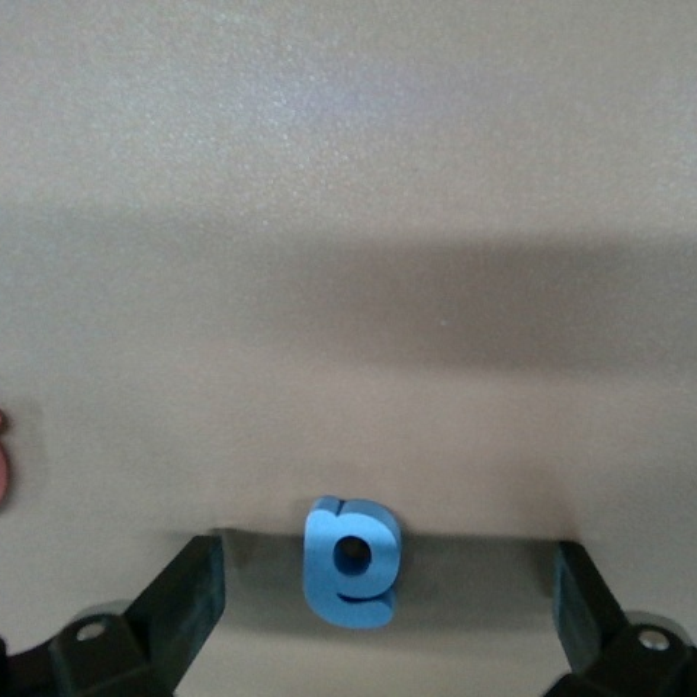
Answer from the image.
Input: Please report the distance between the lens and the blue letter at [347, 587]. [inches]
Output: About 5.6 in.
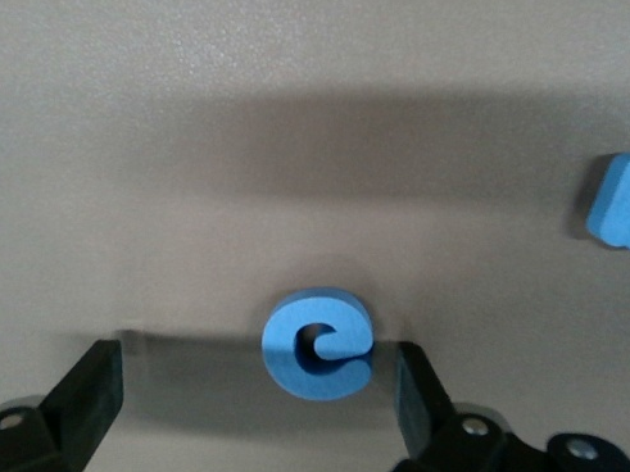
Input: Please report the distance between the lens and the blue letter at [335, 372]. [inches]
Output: About 5.5 in.
